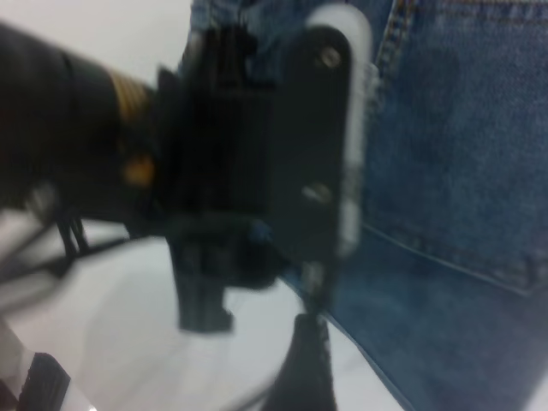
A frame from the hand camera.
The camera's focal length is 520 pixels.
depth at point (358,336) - 312 mm
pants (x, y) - (462,170)
